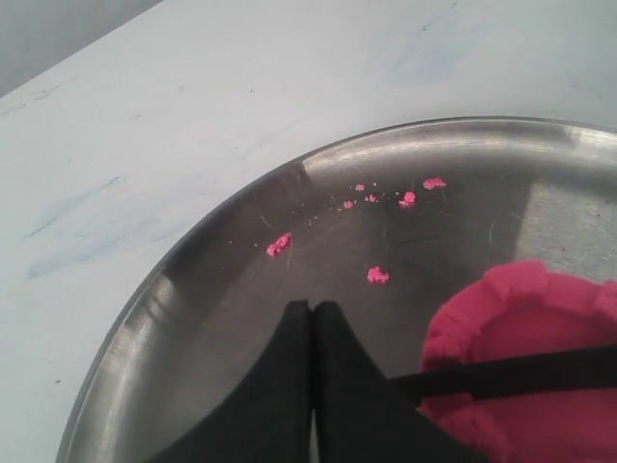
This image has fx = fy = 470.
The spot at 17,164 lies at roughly 30.6 cm from the camera.
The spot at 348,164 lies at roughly 22.9 cm from the camera.
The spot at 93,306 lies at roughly 21.5 cm from the camera.
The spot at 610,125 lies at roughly 23.2 cm from the camera.
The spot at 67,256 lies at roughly 24.1 cm from the camera.
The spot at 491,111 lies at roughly 25.6 cm from the camera.
